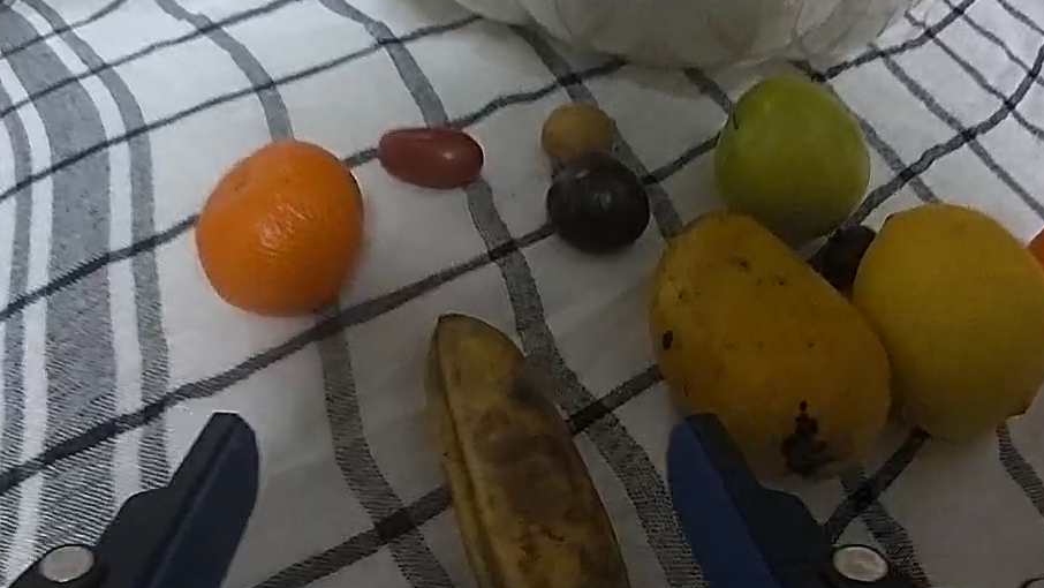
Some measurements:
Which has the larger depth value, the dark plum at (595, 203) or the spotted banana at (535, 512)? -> The dark plum is farther.
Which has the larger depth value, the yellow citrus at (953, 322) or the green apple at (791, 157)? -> The green apple is farther.
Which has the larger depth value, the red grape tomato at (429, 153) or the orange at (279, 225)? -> The red grape tomato is farther.
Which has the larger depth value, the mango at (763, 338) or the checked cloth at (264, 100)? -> The checked cloth is farther.
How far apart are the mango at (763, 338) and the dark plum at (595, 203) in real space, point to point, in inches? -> Approximately 2.6 in.
